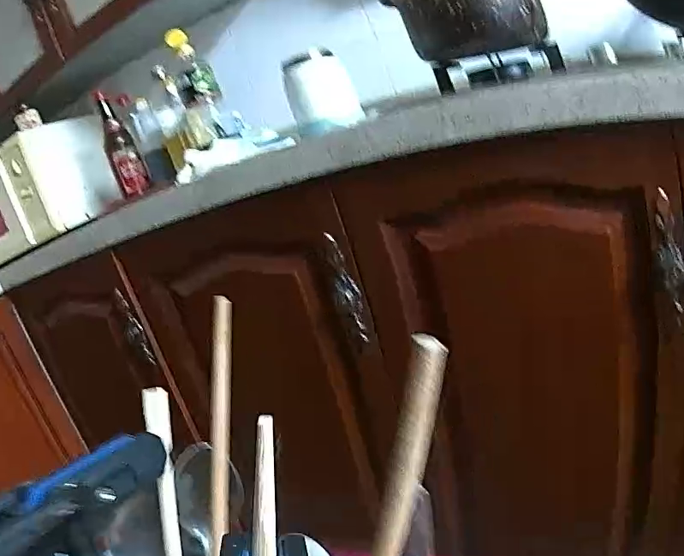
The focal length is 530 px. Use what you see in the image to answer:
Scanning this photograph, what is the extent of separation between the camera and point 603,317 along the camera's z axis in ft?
1.82

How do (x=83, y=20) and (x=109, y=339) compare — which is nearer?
(x=109, y=339)

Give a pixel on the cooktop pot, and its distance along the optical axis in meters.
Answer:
[467,3], 0.635 meters

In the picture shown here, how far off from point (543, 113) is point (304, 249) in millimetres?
341

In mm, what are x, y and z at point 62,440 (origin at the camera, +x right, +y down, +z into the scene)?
(-624, 345, 1024)

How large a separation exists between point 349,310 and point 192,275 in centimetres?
24.8

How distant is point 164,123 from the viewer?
1.05 meters

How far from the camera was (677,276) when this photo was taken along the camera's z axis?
1.629 feet

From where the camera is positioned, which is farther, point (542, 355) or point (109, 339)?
point (109, 339)

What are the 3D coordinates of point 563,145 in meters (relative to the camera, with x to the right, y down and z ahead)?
(0.231, -0.149, 0.509)

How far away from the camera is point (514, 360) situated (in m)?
0.62

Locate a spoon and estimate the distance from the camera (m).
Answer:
[199, 487], 0.191 m

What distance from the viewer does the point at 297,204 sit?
0.66m

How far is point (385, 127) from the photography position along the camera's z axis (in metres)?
0.56

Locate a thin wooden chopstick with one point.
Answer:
(266,496)

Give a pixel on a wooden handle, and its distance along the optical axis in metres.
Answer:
[403,469], 0.104 metres

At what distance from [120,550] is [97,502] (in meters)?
0.08

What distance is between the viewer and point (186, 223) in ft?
2.39

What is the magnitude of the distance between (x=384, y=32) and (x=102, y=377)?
0.93m

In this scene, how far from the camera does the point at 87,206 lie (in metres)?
1.20

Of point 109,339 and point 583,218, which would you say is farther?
point 109,339
